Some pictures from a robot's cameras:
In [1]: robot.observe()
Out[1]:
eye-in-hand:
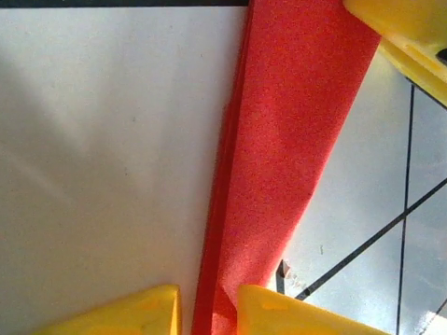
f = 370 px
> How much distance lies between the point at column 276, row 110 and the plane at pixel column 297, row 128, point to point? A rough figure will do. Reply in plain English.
1 cm or so.
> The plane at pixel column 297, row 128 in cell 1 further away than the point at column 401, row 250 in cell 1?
no
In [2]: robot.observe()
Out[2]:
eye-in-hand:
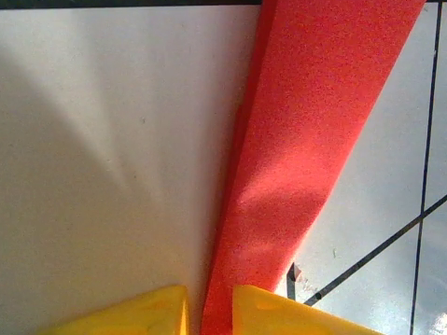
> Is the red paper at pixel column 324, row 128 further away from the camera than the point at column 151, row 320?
yes
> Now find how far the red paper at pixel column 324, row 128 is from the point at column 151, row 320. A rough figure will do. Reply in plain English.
Roughly 7 cm in a straight line.
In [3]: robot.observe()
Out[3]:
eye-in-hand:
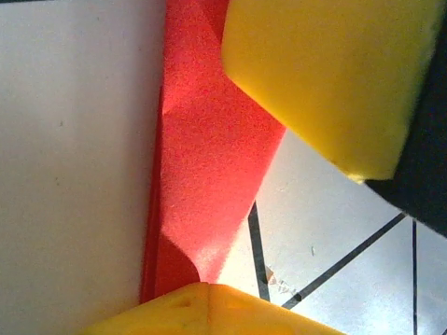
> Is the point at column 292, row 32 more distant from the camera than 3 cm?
yes
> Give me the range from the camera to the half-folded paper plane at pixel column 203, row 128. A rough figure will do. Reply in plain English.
That's 9 cm.
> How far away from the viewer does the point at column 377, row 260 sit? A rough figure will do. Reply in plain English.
16 cm, roughly.
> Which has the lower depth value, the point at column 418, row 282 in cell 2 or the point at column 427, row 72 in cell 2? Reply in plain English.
Pretty sure it's the point at column 427, row 72 in cell 2.
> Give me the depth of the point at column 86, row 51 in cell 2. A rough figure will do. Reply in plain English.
7 cm from the camera.
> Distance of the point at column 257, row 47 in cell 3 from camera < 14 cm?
yes
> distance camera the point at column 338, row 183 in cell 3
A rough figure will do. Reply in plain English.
I'd estimate 13 cm.
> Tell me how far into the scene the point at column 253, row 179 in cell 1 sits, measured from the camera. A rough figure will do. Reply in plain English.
The camera is 10 cm from the point at column 253, row 179 in cell 1.
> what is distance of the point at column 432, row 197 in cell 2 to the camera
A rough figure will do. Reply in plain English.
Approximately 19 cm.
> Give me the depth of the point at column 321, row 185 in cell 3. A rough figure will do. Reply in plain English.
Roughly 13 cm.
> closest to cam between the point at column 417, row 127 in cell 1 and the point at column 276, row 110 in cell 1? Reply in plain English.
The point at column 276, row 110 in cell 1 is closest.
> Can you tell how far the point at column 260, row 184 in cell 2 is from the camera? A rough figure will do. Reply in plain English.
The point at column 260, row 184 in cell 2 sits about 10 cm away.
